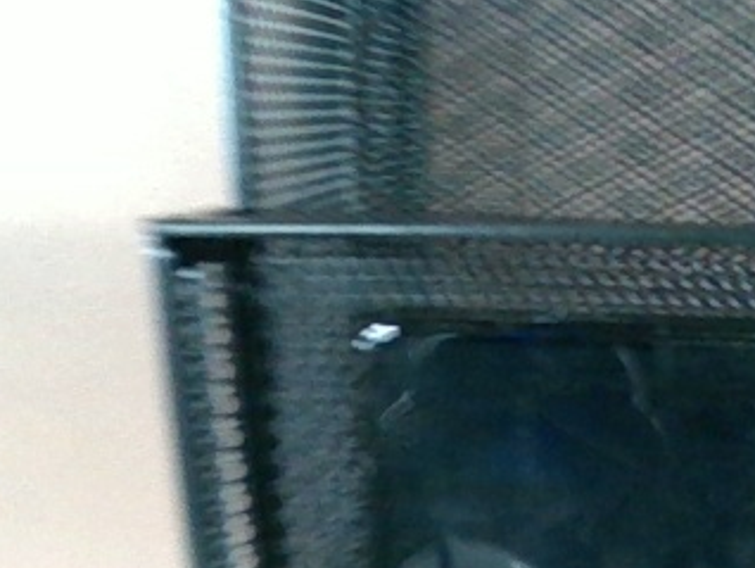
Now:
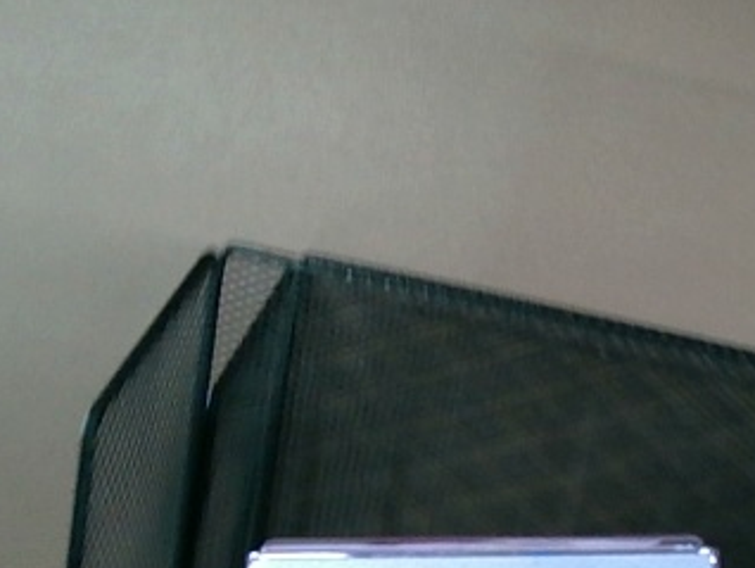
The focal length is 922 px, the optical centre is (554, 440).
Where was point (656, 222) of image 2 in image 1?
out of view
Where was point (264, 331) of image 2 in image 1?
out of view
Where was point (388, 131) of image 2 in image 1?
out of view
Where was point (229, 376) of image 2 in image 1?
out of view
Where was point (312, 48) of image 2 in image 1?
out of view
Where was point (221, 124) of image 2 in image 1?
out of view
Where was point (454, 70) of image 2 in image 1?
out of view
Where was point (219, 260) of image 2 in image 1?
out of view
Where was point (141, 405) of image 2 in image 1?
out of view
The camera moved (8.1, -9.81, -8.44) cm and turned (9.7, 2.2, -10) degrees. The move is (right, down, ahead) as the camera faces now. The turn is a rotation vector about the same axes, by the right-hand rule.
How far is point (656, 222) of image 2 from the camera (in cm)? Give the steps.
Match in image 1: out of view, so can't triangulate
Depth ≈ 33.9 cm
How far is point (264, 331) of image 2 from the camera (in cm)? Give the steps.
Match in image 1: out of view, so can't triangulate
Depth ≈ 33.4 cm
